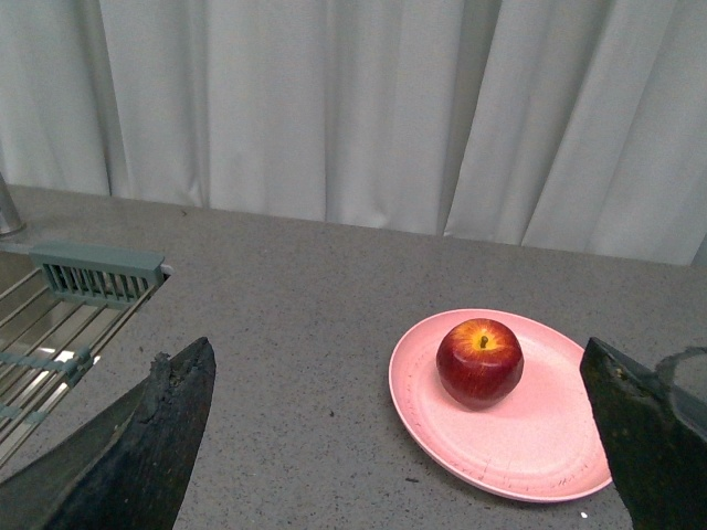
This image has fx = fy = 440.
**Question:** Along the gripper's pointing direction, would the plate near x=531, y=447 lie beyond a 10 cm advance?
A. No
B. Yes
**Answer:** B. Yes

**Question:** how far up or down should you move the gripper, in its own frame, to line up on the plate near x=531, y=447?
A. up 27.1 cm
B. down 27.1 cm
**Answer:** B. down 27.1 cm

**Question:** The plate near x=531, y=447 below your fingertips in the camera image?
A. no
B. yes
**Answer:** B. yes

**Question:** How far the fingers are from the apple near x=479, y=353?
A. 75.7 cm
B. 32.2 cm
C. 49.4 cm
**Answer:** B. 32.2 cm

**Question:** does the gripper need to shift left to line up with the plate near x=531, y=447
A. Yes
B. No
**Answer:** B. No

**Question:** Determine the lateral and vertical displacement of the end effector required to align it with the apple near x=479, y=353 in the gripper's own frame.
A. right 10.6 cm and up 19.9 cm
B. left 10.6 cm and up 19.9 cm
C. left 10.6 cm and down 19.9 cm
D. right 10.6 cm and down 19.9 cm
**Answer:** D. right 10.6 cm and down 19.9 cm

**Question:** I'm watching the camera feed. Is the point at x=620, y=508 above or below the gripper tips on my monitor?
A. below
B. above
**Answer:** A. below

